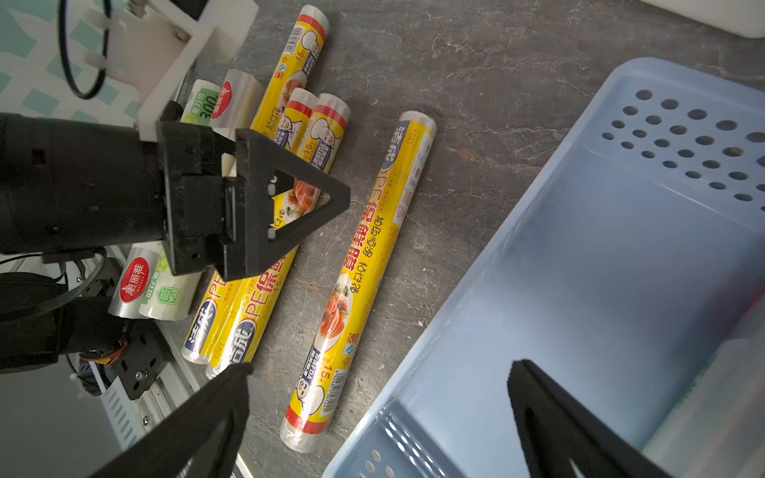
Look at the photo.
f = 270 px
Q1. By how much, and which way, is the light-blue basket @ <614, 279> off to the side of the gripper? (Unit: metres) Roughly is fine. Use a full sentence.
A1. The lateral move that lines the hand up with the light-blue basket @ <614, 279> is 0.19 m to the right.

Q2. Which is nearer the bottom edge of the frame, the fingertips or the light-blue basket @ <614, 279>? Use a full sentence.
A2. The fingertips are nearer the bottom of the frame than the light-blue basket @ <614, 279>.

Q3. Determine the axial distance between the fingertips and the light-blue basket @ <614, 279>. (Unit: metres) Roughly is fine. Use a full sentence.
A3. The forward offset of the light-blue basket @ <614, 279> from the gripper's fingertips along the tool axis is 0.12 m.

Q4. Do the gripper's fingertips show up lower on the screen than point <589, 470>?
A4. No.

